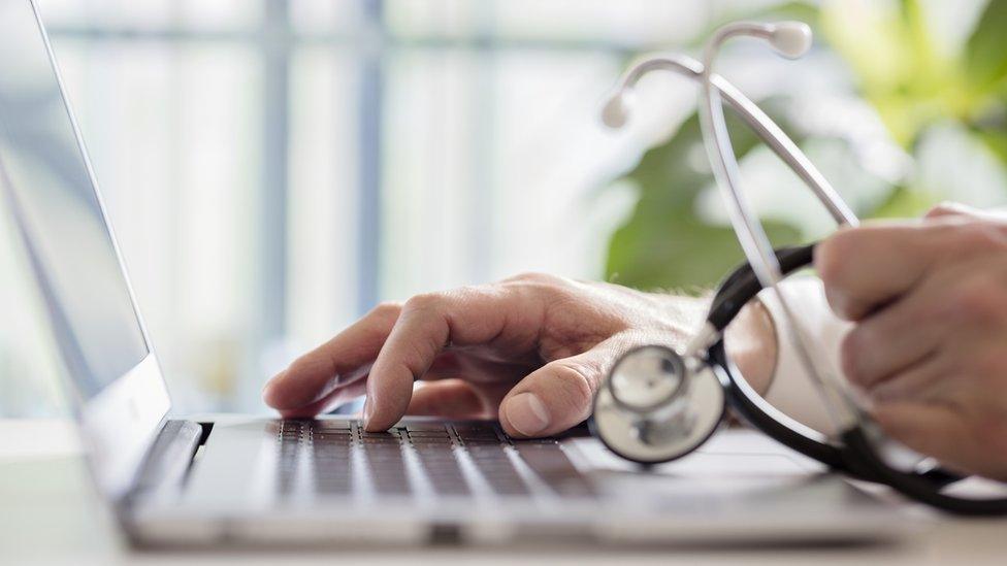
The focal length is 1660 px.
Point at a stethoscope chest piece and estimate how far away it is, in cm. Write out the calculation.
Pixel: (657, 405)
Endpoints: (591, 424), (722, 388)
Size in the image = √((722 - 591)² + (424 - 388)²) = 136 px
Real size ≈ 4.5 cm
Distance = focal length × real size / size in the image = 1660 × 4.5 / 136 = 54.9 cm
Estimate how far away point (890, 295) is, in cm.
52.7
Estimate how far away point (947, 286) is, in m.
0.52
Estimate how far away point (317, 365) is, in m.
0.68
